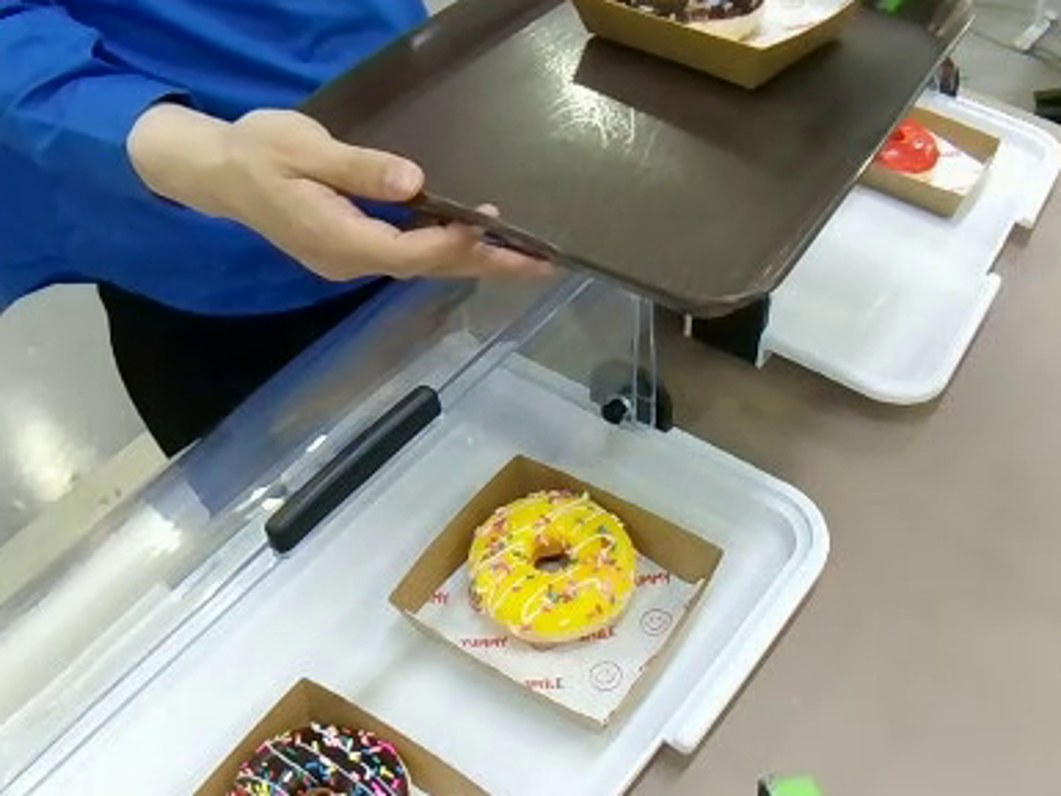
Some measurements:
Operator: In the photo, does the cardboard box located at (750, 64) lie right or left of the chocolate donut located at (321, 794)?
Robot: Right
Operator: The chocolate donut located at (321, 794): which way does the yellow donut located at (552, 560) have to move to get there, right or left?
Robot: Left
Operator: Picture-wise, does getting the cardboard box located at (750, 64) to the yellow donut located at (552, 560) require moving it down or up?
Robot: Down
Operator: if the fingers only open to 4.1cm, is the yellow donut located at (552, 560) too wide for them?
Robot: Yes
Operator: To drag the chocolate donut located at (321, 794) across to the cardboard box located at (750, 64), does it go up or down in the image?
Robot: Up
